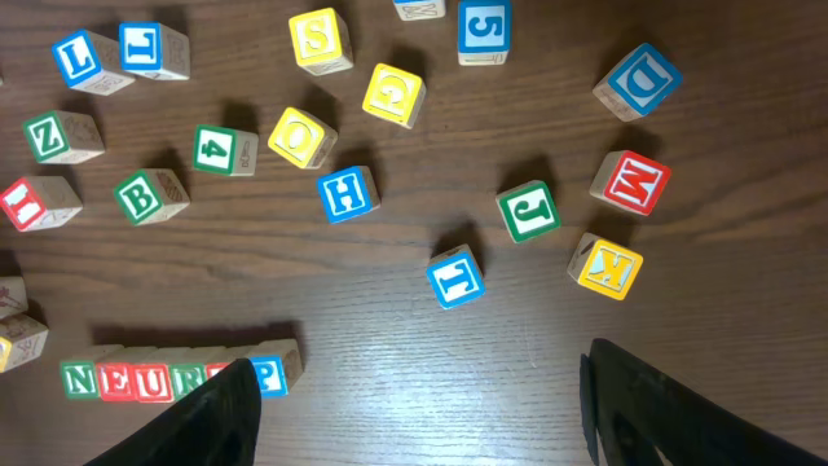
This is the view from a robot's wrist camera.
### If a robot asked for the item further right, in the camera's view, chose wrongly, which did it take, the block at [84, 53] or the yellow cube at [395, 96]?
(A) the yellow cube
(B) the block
(B)

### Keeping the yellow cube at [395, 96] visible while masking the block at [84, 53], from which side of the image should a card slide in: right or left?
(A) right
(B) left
(B)

